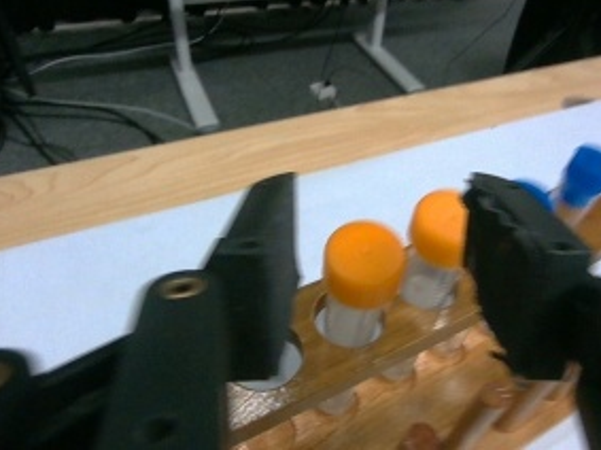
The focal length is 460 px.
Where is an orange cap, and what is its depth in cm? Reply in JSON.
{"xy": [364, 249], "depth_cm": 11.8}
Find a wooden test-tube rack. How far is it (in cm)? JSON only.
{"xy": [427, 397], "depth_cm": 20.3}
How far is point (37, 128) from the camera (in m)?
1.351
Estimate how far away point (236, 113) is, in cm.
148.2
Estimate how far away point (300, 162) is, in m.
0.373
